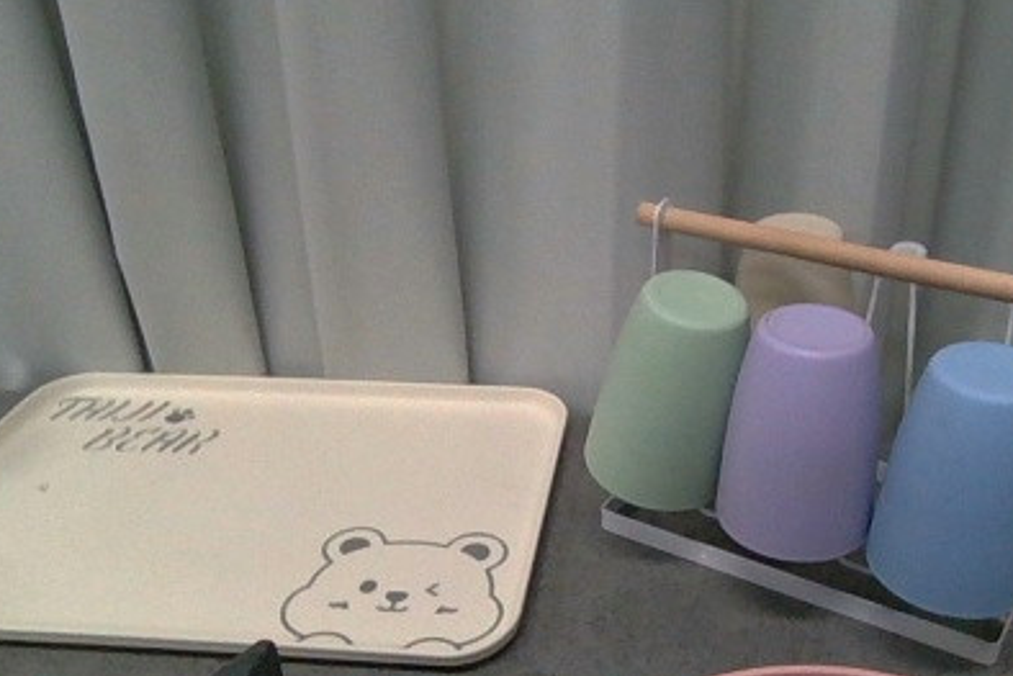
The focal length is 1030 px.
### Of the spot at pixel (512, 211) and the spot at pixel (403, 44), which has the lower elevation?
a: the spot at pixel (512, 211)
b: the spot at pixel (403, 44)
a

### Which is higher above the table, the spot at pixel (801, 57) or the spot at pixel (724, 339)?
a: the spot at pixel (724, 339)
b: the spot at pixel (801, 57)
b

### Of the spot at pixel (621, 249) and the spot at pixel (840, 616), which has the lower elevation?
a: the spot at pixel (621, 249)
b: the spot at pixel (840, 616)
b

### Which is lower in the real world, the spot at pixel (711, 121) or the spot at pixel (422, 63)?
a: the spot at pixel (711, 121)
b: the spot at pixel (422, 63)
a

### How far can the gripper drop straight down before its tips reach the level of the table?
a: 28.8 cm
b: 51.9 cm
a

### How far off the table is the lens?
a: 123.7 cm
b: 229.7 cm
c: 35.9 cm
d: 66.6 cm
c

